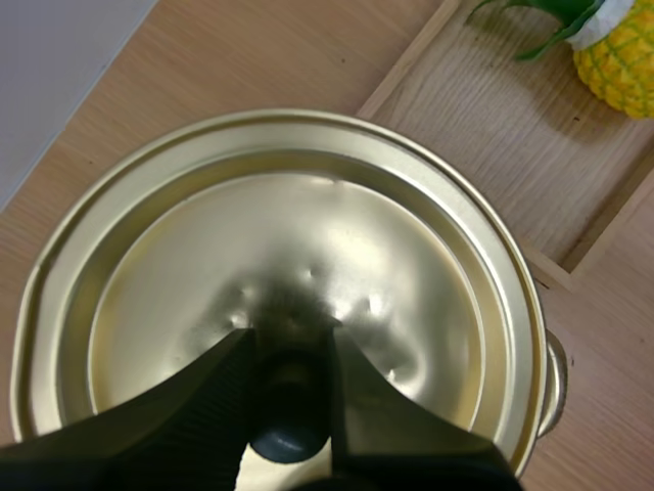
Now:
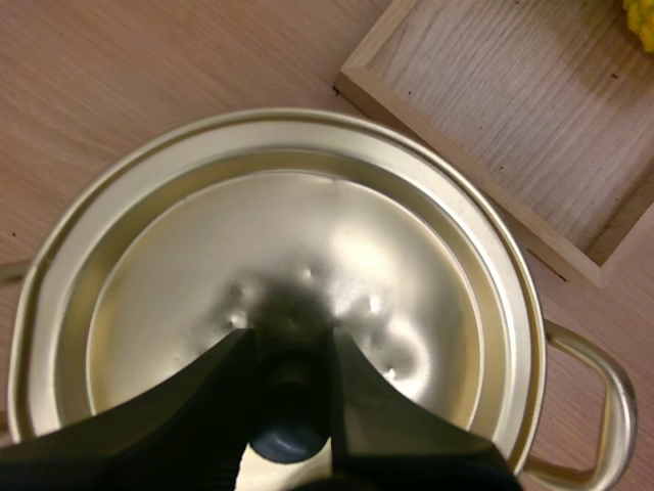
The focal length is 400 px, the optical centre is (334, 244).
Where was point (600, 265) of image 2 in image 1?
[569, 272]
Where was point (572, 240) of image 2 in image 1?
[548, 253]
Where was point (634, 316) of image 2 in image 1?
[613, 320]
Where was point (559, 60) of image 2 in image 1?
[528, 108]
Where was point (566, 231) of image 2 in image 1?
[543, 245]
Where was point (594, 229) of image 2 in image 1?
[568, 243]
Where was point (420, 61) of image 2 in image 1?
[415, 113]
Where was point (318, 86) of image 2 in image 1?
hidden
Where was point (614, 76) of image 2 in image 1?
[576, 118]
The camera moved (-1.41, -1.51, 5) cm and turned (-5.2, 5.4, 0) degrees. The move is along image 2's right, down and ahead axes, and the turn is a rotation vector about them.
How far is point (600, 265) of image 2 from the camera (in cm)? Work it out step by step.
In image 1: (569, 272)
Lens distortion: small
Corrected for the turn = (569, 272) rotated by (5.2, -5.4, 0) degrees = (520, 235)
Disparity in x = 520 - 600 = -80 px
Pixels from centre = 520 - 334 = 186 px
Depth = (focal length * move right - pixels from centre * move ahead) / disparity = (400 * (-1.41) - 186 * 5) / (-80) = (-564 - 930) / (-80) = -1494 / (-80) = 18.7 cm
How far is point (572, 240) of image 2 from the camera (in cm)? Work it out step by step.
In image 1: (548, 253)
Lens distortion: small
Corrected for the turn = (548, 253) rotated by (5.2, -5.4, 0) degrees = (502, 217)
Disparity in x = 502 - 572 = -70 px
Pixels from centre = 502 - 334 = 168 px
Depth = (focal length * move right - pixels from centre * move ahead) / disparity = (400 * (-1.41) - 168 * 5) / (-70) = (-564 - 840) / (-70) = -1404 / (-70) = 20.1 cm
